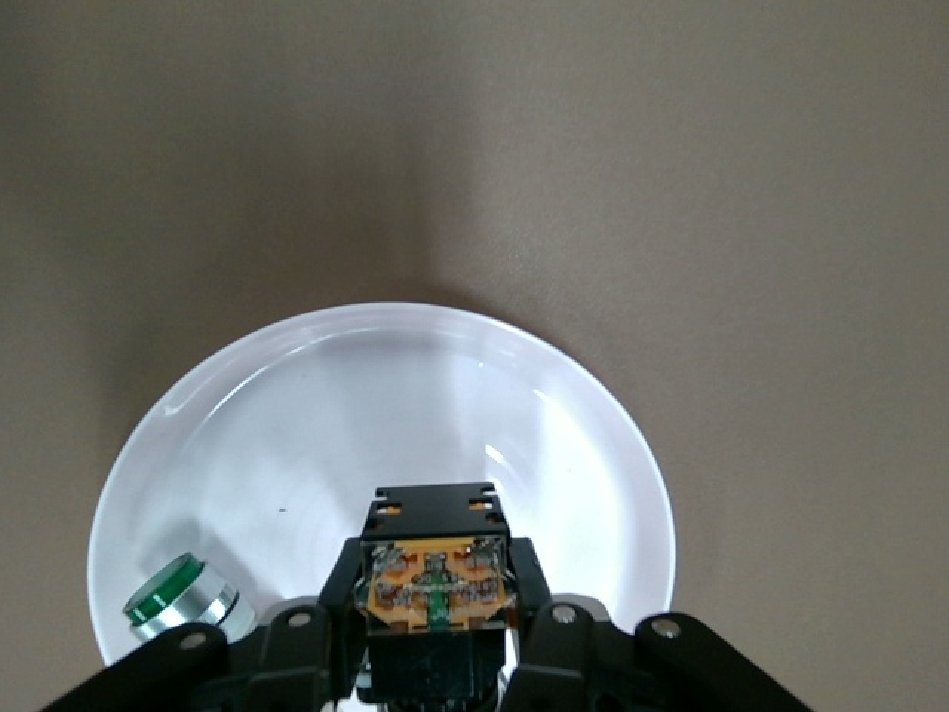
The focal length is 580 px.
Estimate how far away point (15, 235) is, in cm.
16.5
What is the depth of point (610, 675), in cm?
10.5
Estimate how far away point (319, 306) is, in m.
0.179
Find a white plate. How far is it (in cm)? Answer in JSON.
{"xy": [255, 466], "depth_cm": 18.3}
